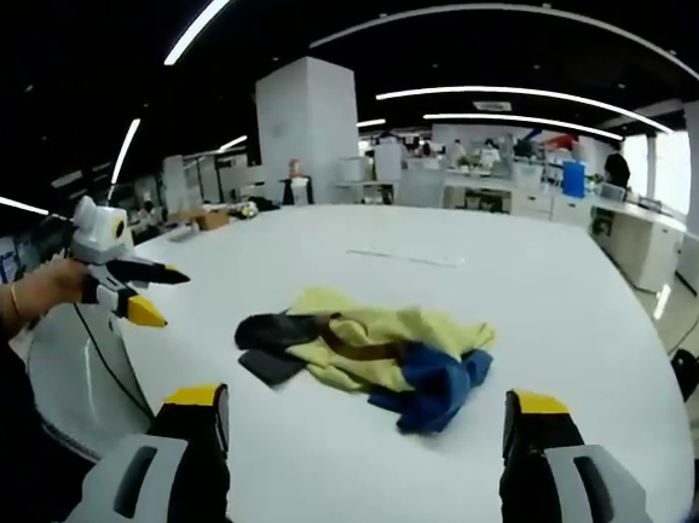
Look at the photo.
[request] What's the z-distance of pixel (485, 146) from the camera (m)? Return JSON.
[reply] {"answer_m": 5.025}
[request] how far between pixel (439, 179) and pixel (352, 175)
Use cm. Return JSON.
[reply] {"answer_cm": 121.3}
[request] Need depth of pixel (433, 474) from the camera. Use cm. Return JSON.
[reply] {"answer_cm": 15.0}
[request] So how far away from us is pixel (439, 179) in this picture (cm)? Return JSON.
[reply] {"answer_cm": 182.0}
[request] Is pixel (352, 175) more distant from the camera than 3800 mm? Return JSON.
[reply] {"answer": false}
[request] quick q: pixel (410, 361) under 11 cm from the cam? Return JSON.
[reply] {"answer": false}
